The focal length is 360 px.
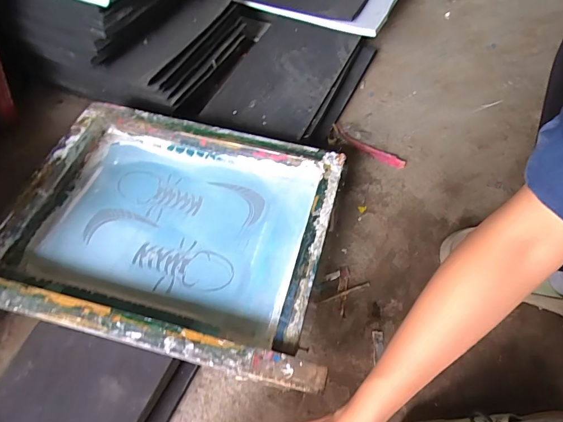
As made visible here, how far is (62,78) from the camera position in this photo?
762 millimetres

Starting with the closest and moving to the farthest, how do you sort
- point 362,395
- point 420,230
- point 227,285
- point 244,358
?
point 362,395
point 244,358
point 227,285
point 420,230

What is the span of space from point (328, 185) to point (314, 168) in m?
0.05

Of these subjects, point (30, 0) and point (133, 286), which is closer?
point (133, 286)

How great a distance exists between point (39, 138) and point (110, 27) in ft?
0.92

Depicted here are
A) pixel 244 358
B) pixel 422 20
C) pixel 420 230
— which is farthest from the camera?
pixel 422 20

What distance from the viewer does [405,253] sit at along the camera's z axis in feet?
1.92

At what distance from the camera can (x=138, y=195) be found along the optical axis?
59.8 cm

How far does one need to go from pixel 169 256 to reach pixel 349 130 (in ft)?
1.37

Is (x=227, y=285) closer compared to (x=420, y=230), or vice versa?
(x=227, y=285)

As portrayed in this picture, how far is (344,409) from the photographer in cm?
31.4

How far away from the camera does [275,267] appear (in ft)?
1.71

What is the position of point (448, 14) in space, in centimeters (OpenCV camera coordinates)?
(46.9, -55.1, 99.1)

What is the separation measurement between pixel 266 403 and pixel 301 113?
0.49 metres

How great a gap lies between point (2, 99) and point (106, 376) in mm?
590

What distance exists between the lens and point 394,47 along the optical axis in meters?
0.88

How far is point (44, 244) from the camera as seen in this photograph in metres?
0.55

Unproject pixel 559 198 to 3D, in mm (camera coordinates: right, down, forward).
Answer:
(178, -8, 222)

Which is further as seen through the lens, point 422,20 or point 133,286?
point 422,20

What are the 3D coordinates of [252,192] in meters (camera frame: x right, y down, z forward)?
(-0.047, -0.031, 0.595)

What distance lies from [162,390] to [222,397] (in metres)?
0.08

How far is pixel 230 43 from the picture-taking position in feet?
2.66

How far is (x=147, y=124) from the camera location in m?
0.63
